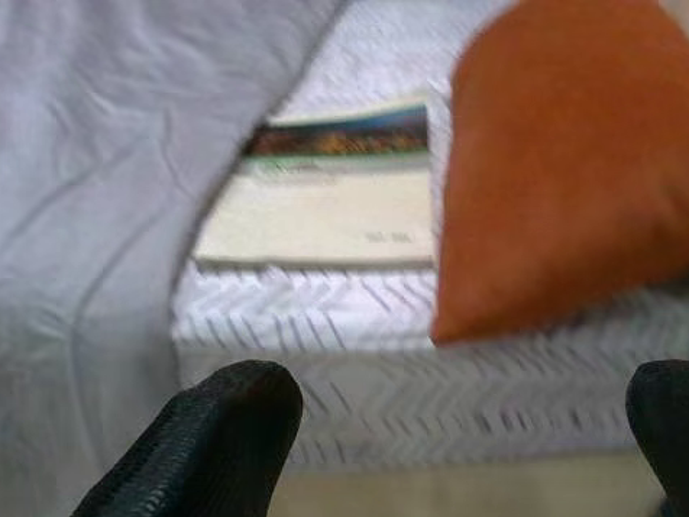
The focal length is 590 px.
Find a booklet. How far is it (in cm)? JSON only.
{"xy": [332, 188], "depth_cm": 59.4}
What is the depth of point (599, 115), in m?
0.392
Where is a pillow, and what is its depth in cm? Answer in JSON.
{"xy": [608, 162], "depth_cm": 36.3}
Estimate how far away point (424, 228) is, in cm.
54.3
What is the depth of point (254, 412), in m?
0.083
